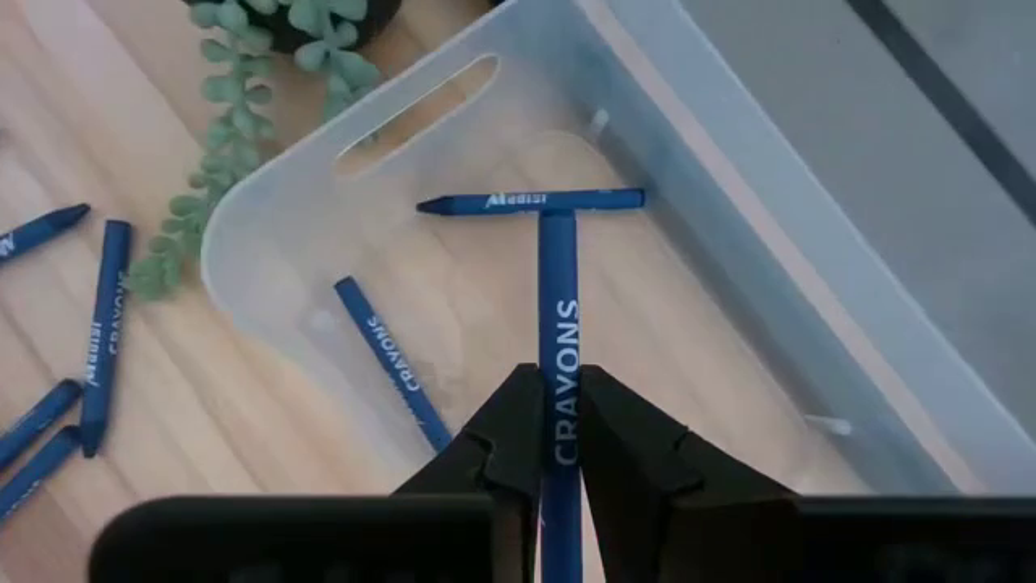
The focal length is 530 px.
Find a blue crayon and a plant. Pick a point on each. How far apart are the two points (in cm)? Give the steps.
Blue crayon: pixel (106, 326), depth ≈ 19.2 cm
Plant: pixel (238, 131), depth ≈ 18.6 cm
Offset across the image ≈ 8.8 cm
Depth offset = 19.2 - 18.6 = 0.6 cm
Straight-line distance = sqrt(offset across the image^2 + depth offset^2) = sqrt(8.8^2 + 0.6^2) = 8.8 cm
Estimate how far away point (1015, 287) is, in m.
0.222
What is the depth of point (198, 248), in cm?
19.9
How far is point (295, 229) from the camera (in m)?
0.205
